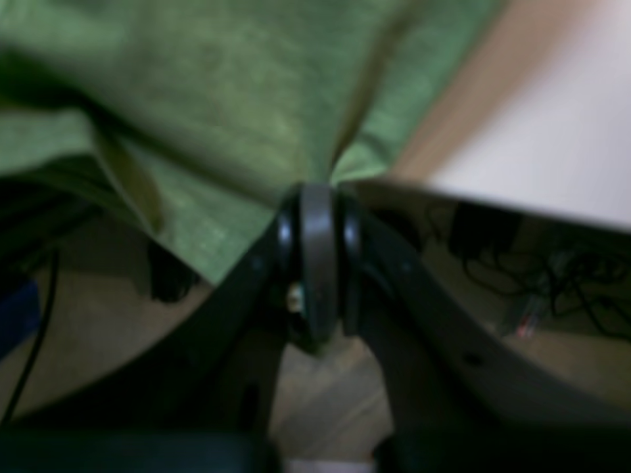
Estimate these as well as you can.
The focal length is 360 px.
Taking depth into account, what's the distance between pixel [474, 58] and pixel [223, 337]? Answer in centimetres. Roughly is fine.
11
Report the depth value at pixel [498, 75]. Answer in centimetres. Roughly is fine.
11
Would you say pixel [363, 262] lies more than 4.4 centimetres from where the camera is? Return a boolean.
true
